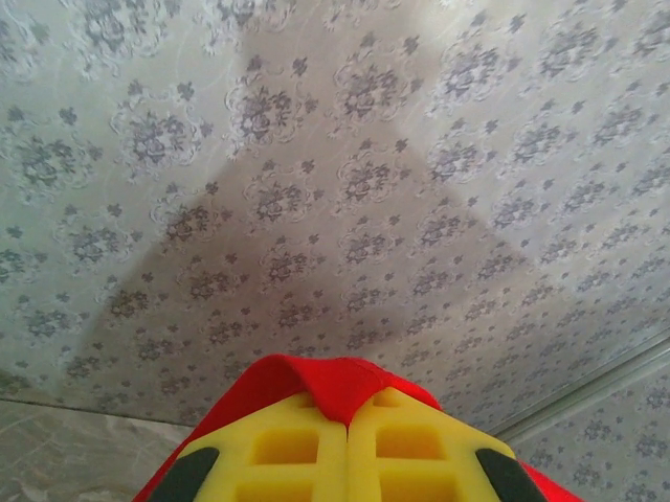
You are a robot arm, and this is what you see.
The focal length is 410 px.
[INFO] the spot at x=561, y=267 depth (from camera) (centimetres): 55.2
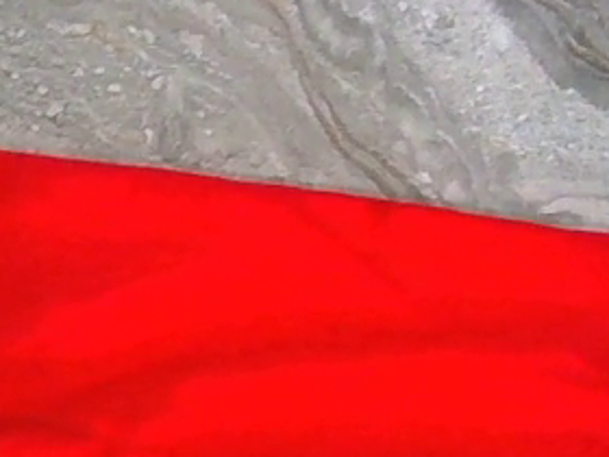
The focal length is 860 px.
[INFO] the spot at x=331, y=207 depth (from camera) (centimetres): 31.2
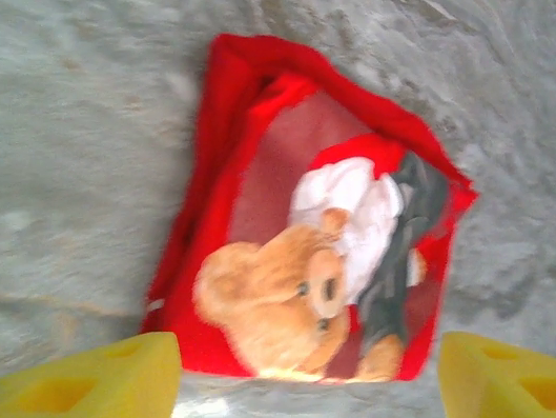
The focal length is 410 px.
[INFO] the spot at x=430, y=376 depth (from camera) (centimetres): 43.5
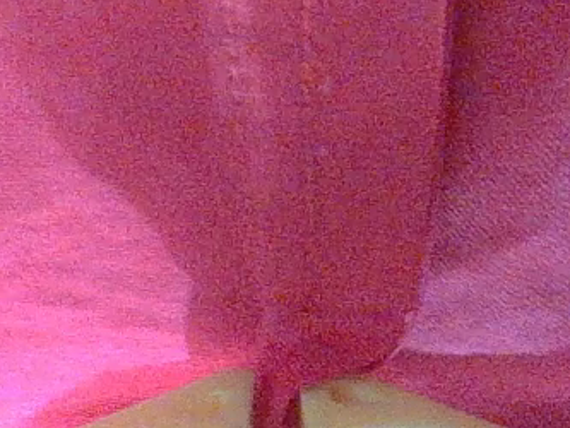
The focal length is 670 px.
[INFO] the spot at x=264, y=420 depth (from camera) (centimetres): 9.5
